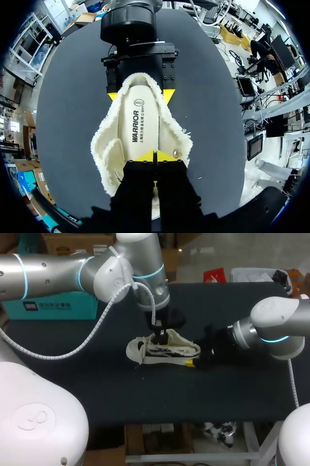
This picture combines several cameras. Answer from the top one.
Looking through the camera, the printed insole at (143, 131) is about 155 mm away.
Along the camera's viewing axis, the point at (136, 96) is 164 mm out.
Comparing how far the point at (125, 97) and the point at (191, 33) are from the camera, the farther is the point at (191, 33).
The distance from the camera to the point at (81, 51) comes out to 228 mm.
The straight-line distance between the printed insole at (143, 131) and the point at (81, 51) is 343 mm.
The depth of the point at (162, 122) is 153 mm.
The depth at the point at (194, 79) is 203 mm.
